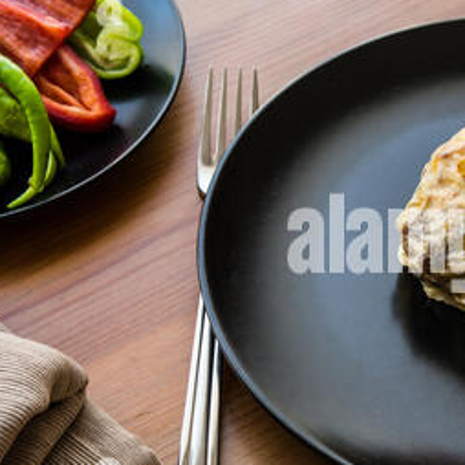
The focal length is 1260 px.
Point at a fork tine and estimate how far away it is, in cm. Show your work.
Position in the image: (207, 123)
Edge pixels: (204, 162), (209, 66)
Size in the image = √((209 − 204)² + (162 − 66)²) = 96 px
True size ≈ 4.0 cm
Distance from the camera = focal length × true size / size in the image = 1260 × 4.0 / 96 = 52.5 cm
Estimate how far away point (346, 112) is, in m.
0.545
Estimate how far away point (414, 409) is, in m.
0.451
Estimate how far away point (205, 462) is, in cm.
43.9
